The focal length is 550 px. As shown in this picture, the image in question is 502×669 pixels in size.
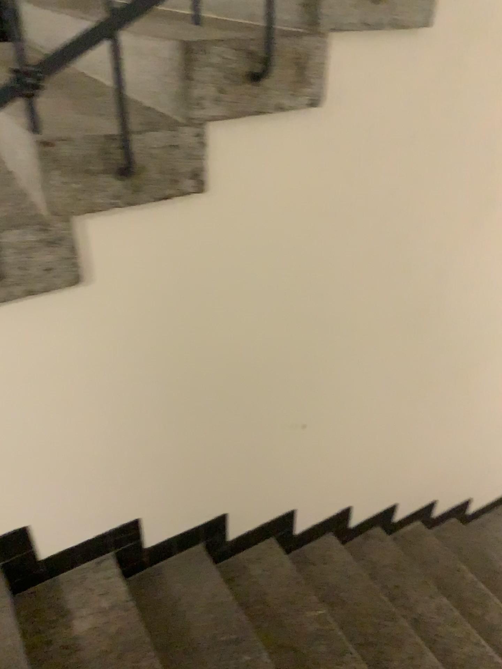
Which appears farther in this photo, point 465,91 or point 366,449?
point 366,449

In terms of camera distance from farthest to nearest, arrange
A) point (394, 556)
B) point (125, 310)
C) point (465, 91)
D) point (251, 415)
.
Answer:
point (394, 556) → point (251, 415) → point (465, 91) → point (125, 310)

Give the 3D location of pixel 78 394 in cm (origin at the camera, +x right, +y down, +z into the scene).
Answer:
(-42, 17, 136)

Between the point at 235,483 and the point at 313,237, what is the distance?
0.89 meters

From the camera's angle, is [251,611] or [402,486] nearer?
[251,611]

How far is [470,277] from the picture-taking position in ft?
6.52

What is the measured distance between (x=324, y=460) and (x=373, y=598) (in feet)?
2.00

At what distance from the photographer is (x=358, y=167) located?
57.3 inches

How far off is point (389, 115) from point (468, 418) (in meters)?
1.62

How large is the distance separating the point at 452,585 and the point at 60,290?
7.32ft

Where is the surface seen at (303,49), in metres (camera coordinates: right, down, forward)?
(0.12, -0.60, 1.19)

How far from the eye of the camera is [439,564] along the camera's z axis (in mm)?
2592

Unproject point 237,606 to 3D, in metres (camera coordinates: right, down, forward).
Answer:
(-0.04, 0.92, 1.84)

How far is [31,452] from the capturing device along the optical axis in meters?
1.38

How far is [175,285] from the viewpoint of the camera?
4.41 ft

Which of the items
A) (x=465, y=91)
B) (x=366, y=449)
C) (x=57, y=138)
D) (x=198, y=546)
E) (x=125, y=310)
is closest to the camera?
(x=57, y=138)

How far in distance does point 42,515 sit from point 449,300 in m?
1.50

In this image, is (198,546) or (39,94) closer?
(39,94)

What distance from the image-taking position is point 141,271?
4.18ft

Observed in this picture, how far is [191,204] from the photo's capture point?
4.12 feet

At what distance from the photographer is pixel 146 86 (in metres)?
1.18

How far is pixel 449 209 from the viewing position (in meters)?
1.71

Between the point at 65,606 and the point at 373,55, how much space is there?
1.66 meters
